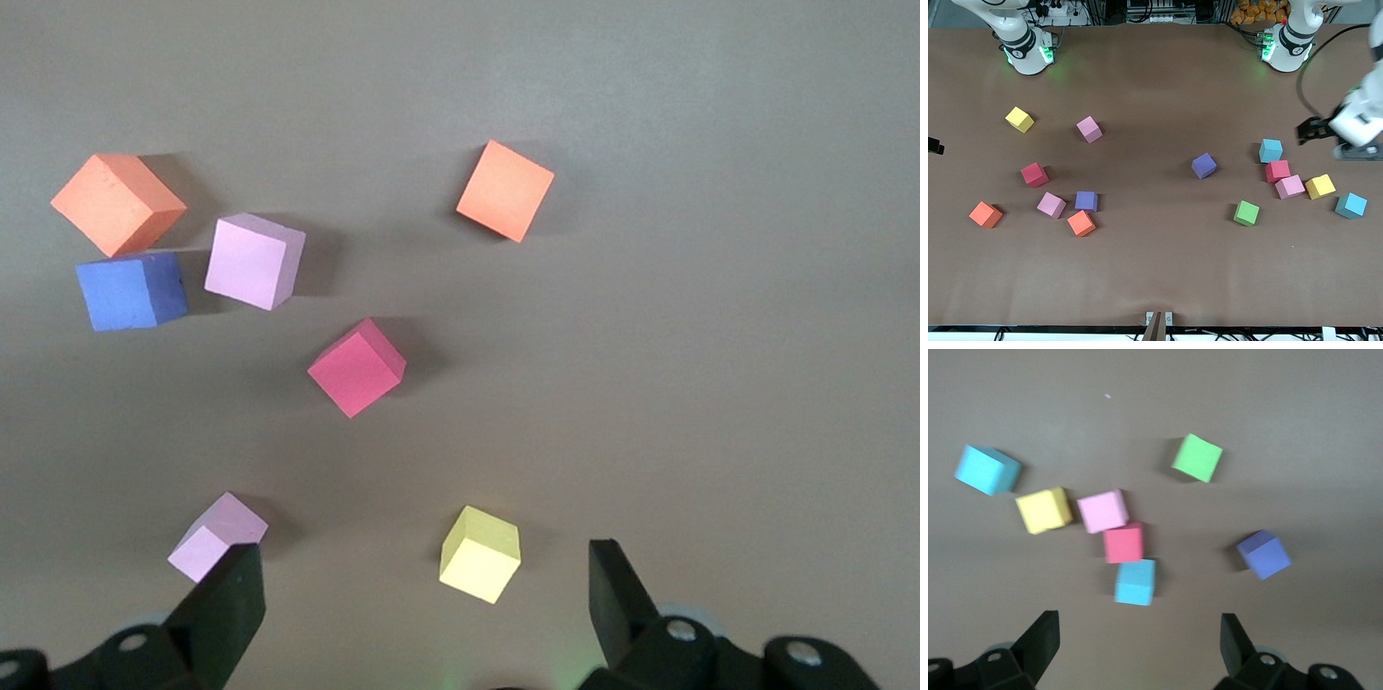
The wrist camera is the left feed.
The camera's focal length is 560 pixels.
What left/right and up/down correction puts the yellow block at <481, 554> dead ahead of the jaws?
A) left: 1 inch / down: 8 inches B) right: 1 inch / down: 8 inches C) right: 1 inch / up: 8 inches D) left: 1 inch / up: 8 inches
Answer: B
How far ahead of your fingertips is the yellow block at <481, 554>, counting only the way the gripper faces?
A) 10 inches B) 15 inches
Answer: B
